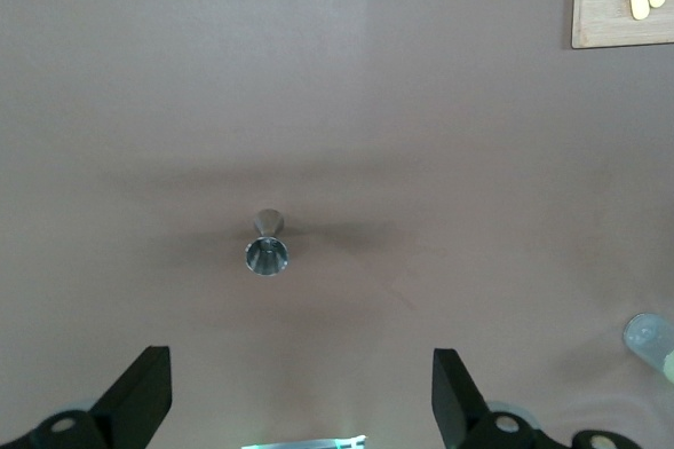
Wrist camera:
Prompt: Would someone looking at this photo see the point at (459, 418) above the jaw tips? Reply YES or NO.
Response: NO

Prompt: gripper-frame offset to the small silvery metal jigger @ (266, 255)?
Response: 0.066 metres to the left, then 0.046 metres down, then 0.339 metres forward

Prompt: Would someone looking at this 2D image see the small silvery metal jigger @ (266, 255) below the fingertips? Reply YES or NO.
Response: NO

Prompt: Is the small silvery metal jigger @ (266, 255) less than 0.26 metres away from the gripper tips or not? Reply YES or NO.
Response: NO

